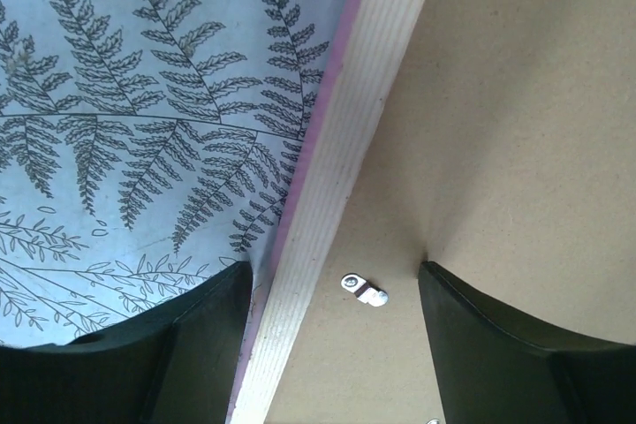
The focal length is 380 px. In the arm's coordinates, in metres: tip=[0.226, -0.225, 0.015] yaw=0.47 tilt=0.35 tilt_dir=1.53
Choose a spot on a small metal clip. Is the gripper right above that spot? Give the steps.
Small metal clip: at (364, 291)
Spot straight below the gripper: (336, 263)
Gap right in the image ≈ 0.010 m
Gap up in the image ≈ -0.013 m
Image right, in the arm's axes = (cos(yaw), sin(yaw)) = (cos(0.47), sin(0.47)) = (0.892, 0.453)
Image up, in the arm's axes = (-sin(yaw), cos(yaw)) = (-0.453, 0.892)
Move = gap right × image right + gap up × image up = 0.010 × (0.892, 0.453) + (-0.013) × (-0.453, 0.892) = (0.015, -0.007) m
Goal = tip + move = (0.226, -0.225) + (0.015, -0.007) = (0.241, -0.232) m
Length of the move = √(0.015² + (-0.007)²) = 0.017 m
Lined up (within 0.02 m)? 0.017 < 0.02, so yes
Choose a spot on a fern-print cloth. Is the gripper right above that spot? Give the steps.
Fern-print cloth: at (99, 133)
Spot straight below the gripper: (336, 263)
Gap right in the image ≈ -0.072 m
Gap up in the image ≈ 0.055 m
Image right, in the arm's axes = (cos(yaw), sin(yaw)) = (cos(0.47), sin(0.47)) = (0.892, 0.453)
Image up, in the arm's axes = (-sin(yaw), cos(yaw)) = (-0.453, 0.892)
Move = gap right × image right + gap up × image up = -0.072 × (0.892, 0.453) + 0.055 × (-0.453, 0.892) = (-0.089, 0.016) m
Goal = tip + move = (0.226, -0.225) + (-0.089, 0.016) = (0.137, -0.209) m
Length of the move = √((-0.089)² + 0.016²) = 0.090 m
Lined up (within 0.02 m)? 0.090 ≥ 0.02, so no
